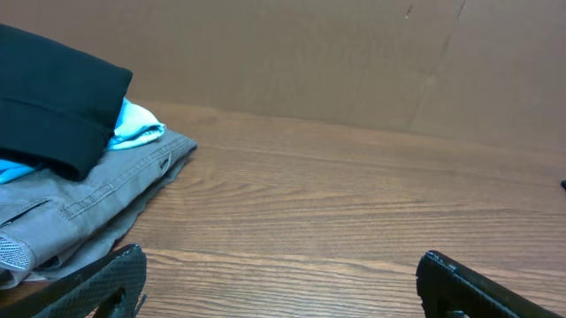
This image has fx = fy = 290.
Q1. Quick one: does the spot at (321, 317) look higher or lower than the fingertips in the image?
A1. lower

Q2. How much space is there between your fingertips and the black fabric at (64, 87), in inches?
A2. 12.1 inches

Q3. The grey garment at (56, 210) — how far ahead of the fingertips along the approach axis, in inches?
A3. 4.1 inches

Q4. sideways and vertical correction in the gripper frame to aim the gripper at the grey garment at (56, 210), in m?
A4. 0.171 meters to the left; 0.056 meters down

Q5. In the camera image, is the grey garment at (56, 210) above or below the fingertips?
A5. above

